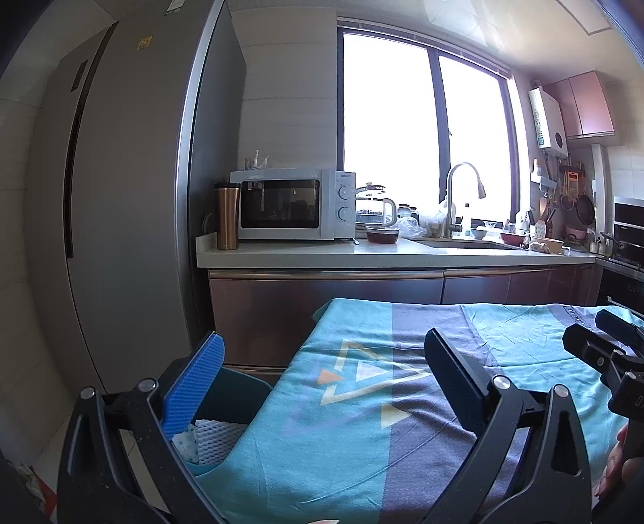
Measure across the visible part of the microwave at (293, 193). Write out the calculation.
Real size ≈ 24.3 cm
Endpoints: (293, 168), (293, 239)
Size in the image = 239 - 168 = 71 px
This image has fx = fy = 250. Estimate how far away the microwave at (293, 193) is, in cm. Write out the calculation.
Depth = focal length * real size / size in the image = 250 * 24.3 / 71 = 85.6 cm
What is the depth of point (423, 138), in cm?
129.6
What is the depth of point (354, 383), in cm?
27.2
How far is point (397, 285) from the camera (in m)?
0.709
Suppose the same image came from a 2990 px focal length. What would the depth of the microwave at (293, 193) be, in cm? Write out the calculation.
Depth = focal length * real size / size in the image = 2990 * 24.3 / 71 = 1023.3 cm
